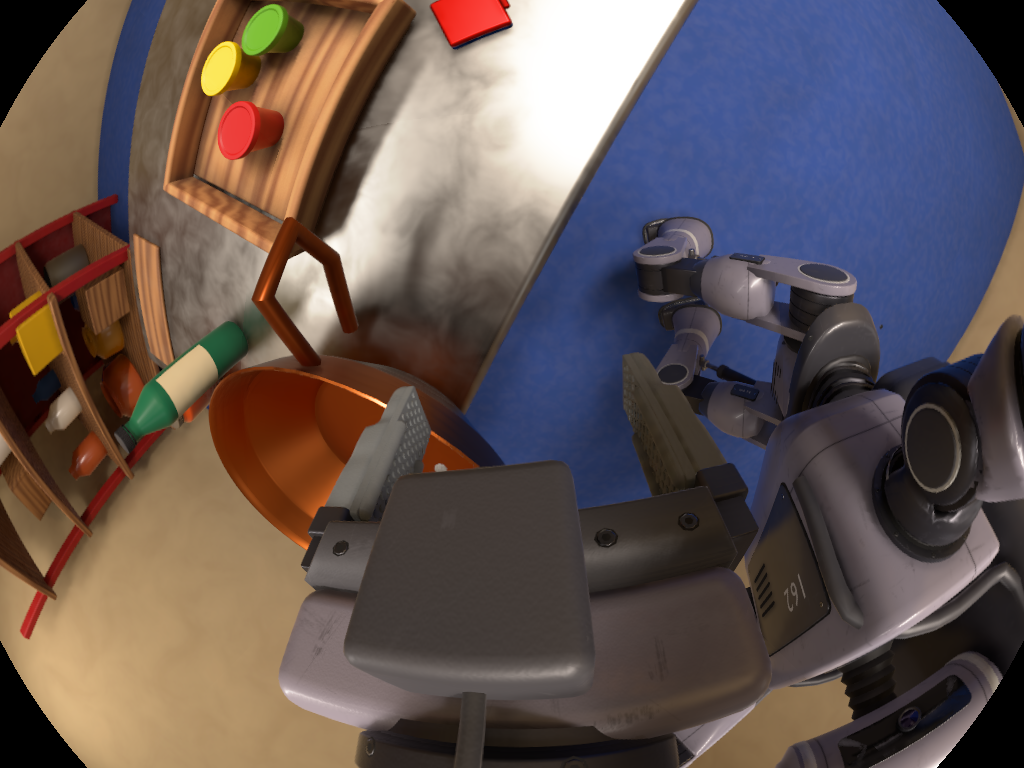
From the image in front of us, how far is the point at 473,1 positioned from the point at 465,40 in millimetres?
45

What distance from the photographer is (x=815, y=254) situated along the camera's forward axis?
0.877 m

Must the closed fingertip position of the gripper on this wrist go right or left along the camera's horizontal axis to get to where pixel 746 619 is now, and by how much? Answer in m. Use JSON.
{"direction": "right", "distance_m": 0.036}

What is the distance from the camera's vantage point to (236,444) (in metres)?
0.385

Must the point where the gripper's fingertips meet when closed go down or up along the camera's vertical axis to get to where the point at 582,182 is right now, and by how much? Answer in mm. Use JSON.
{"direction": "up", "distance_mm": 191}

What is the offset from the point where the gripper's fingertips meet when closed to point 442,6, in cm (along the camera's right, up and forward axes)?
(-6.6, 34.2, 1.1)

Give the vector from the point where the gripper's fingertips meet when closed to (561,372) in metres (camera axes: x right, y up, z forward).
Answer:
(0.189, 0.050, 1.179)

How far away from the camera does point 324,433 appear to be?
1.687 ft

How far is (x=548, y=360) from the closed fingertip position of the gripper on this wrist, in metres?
1.168

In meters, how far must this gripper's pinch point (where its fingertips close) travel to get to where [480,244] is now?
0.221

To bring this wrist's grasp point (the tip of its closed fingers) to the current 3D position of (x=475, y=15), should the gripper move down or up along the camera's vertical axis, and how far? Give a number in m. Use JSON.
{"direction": "up", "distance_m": 0.327}

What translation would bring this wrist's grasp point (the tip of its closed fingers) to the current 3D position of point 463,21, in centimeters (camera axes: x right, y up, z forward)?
(-4.6, 32.3, 2.2)

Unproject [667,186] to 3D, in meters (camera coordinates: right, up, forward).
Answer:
(0.489, 0.621, 0.886)

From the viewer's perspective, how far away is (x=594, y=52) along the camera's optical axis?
0.648ft

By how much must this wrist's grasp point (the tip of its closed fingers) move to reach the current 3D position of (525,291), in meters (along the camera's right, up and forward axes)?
(0.010, 0.101, 0.191)

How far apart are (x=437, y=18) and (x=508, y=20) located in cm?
6.5

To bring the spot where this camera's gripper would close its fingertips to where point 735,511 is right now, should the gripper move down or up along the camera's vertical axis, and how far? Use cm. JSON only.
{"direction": "down", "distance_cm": 2.6}

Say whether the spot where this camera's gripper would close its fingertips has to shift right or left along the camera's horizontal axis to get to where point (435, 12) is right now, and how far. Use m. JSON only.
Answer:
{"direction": "left", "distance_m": 0.072}

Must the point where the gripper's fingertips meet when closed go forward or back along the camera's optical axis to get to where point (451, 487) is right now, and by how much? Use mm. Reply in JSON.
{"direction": "back", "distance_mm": 105}

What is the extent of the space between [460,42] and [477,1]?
48 mm
